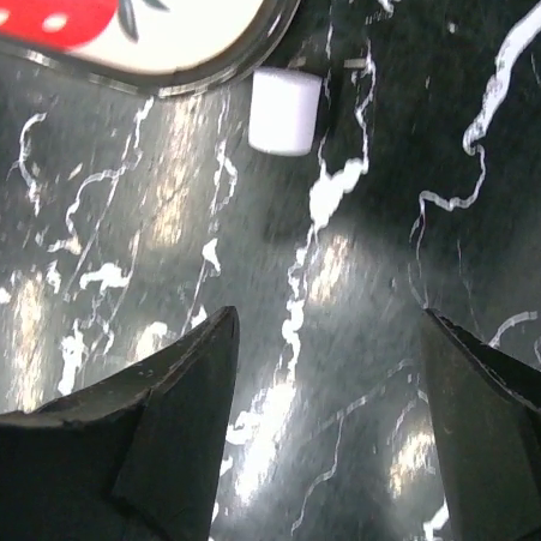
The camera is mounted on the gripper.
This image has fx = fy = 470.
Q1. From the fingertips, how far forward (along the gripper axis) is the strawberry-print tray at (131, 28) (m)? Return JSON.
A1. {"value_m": 0.062}

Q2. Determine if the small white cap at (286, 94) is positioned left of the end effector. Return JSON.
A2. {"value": true}

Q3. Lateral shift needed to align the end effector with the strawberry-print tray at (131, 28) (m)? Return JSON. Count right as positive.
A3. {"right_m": -0.059}

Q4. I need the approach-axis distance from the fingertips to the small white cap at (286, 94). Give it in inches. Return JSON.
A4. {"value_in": 1.6}

